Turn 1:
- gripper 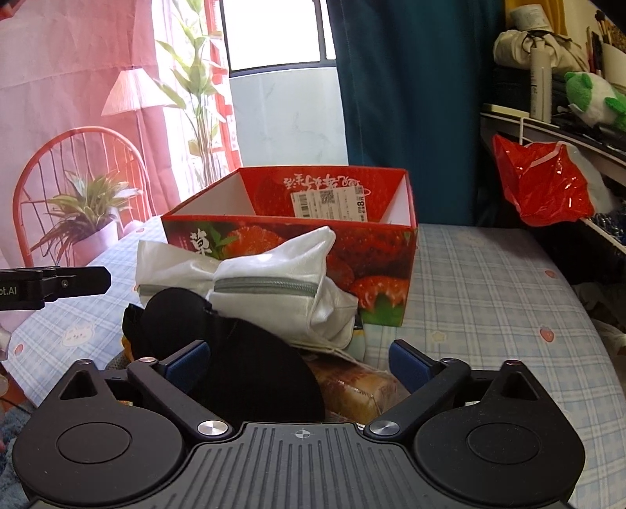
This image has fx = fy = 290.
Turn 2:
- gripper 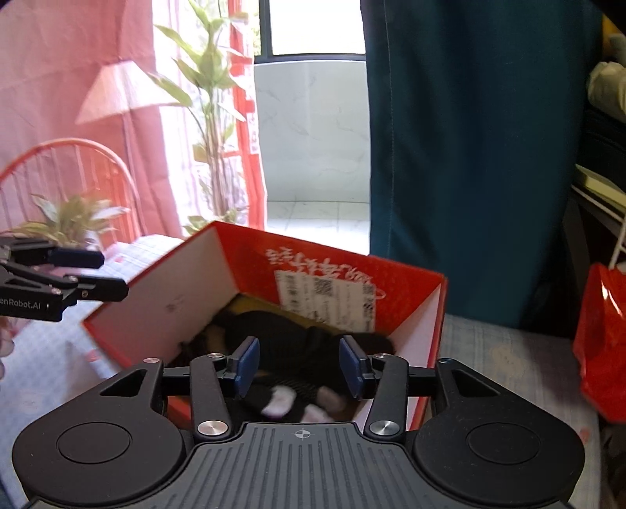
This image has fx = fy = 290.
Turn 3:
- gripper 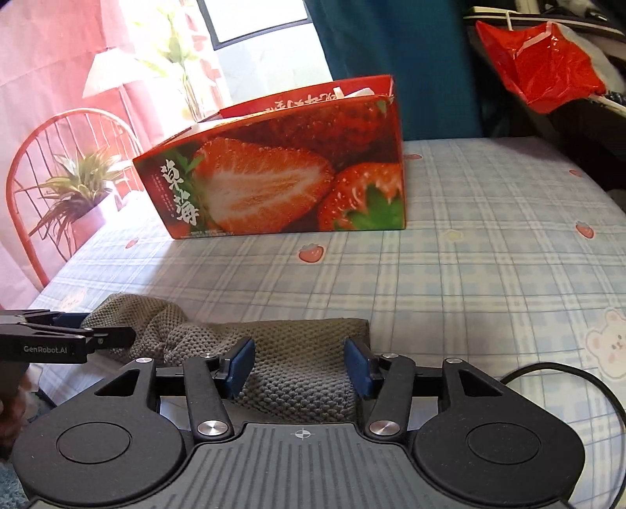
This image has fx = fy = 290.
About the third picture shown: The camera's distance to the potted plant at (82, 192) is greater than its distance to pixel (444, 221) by 267 mm.
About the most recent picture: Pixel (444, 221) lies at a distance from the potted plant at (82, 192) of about 716 mm.
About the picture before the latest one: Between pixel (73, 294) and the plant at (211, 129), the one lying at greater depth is the plant at (211, 129).
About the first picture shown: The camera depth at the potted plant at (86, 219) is 541 mm.
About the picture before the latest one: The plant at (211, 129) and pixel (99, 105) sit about 364 mm from each other.
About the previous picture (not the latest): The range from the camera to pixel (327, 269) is 336 mm.
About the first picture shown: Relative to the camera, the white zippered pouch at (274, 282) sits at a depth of 205 mm.
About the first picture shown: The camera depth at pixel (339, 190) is 483 mm.
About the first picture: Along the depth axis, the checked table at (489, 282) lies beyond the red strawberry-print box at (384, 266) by 87 mm.
